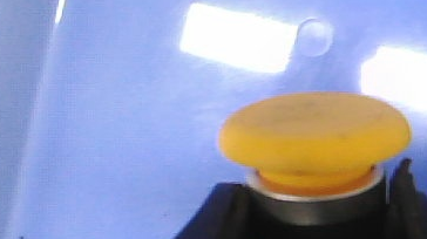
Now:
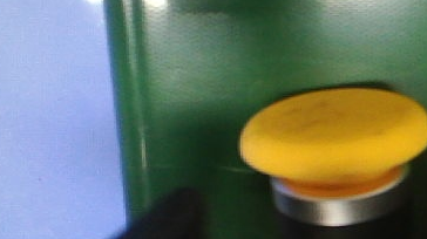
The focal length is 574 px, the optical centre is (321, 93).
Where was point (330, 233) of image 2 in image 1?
moved
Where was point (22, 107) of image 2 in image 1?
hidden
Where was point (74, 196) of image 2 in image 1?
hidden
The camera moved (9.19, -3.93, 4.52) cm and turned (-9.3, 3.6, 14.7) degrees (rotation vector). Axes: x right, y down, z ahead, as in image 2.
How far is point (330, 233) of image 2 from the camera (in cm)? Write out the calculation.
Match in image 1: it moved, so can't triangulate
Estimated depth ≈ 11.7 cm
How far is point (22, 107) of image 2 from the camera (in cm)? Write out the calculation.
Match in image 1: hidden, so can't triangulate
Estimated depth ≈ 19.8 cm
